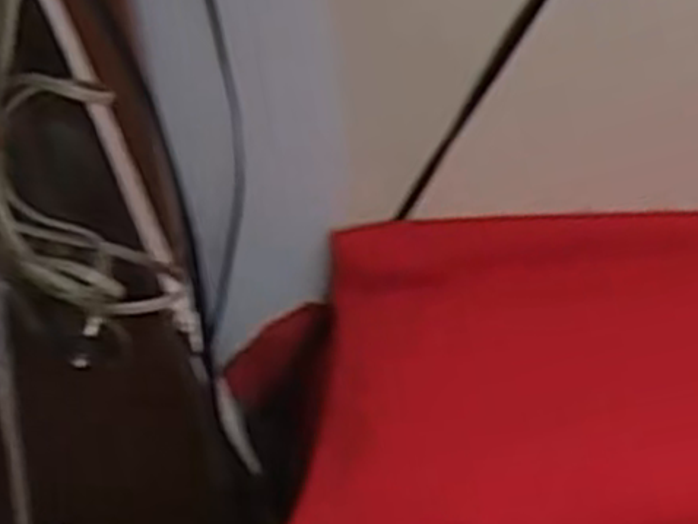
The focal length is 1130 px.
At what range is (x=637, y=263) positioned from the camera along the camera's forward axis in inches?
30.54

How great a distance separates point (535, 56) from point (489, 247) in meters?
0.139

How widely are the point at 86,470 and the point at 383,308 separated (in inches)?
13.23

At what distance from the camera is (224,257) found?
2.978ft

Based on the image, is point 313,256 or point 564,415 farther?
point 313,256

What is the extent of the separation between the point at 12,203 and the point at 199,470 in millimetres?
370

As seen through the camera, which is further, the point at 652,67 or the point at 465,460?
the point at 652,67

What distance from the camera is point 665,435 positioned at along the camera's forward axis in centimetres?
68.5

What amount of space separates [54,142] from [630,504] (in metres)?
0.408

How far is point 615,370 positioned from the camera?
2.339ft

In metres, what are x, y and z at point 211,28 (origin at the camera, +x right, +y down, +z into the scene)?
(-0.092, -0.156, 0.757)

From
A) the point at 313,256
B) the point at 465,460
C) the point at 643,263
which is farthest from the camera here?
the point at 313,256

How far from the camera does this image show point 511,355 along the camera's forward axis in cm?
73.2

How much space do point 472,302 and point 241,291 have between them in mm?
217

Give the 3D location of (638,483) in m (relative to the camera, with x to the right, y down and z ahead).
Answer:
(0.173, 0.132, 0.677)

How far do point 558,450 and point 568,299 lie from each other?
0.369 ft

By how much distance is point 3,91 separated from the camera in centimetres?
57.2

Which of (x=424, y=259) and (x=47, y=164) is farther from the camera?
(x=424, y=259)

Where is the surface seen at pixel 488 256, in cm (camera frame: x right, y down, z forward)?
(9.9, -0.4, 80.6)

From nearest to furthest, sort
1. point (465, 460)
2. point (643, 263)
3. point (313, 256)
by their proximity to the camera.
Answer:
point (465, 460) < point (643, 263) < point (313, 256)

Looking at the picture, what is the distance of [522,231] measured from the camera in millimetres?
813

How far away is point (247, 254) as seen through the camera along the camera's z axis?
2.918 feet

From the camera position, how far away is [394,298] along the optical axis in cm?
79.4
